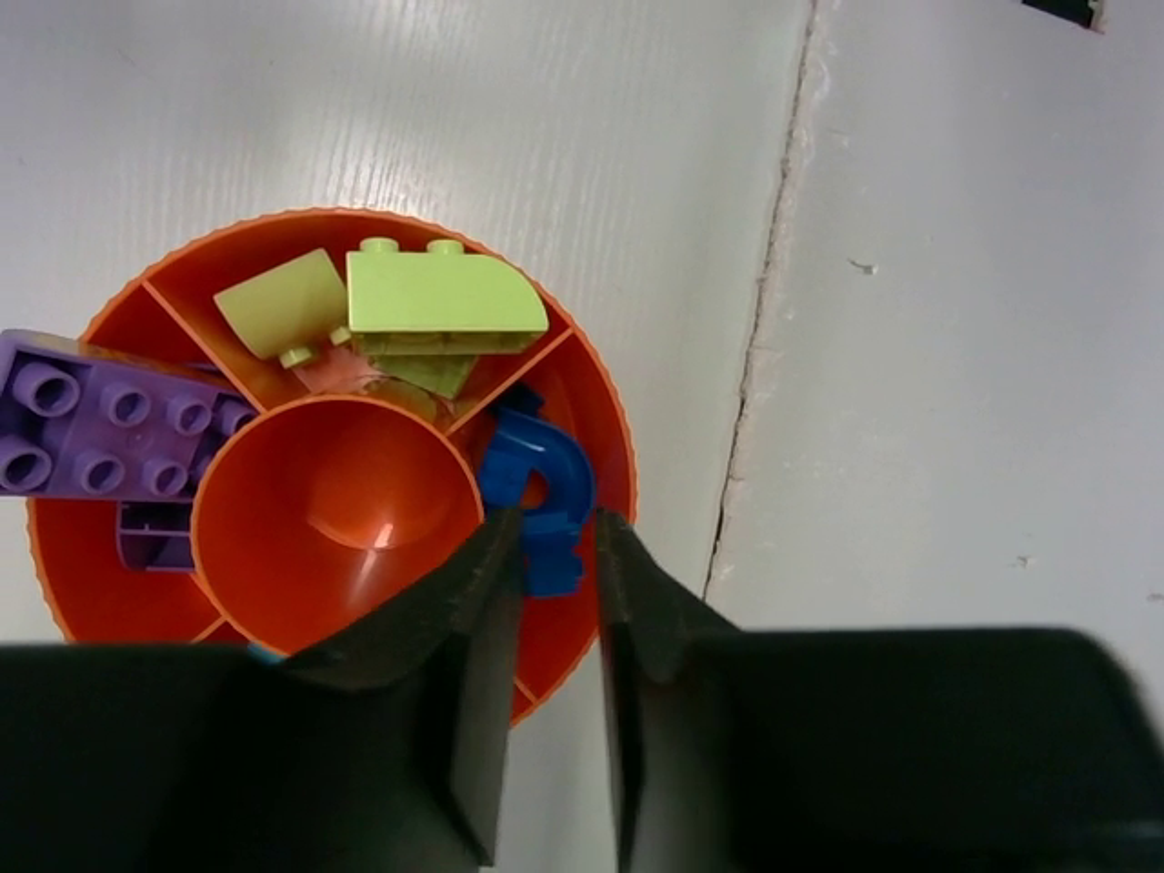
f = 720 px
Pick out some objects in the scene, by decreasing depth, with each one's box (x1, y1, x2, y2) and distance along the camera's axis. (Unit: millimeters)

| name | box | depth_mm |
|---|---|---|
| orange divided bowl | [29, 209, 635, 720] | 242 |
| blue toy block | [497, 382, 544, 418] | 236 |
| blue toy block | [478, 389, 597, 597] | 231 |
| purple toy block | [118, 502, 195, 573] | 203 |
| light green toy block | [371, 355, 478, 400] | 203 |
| light green toy block | [215, 249, 349, 367] | 192 |
| light green toy block | [347, 238, 547, 356] | 170 |
| purple toy block | [0, 331, 255, 502] | 149 |

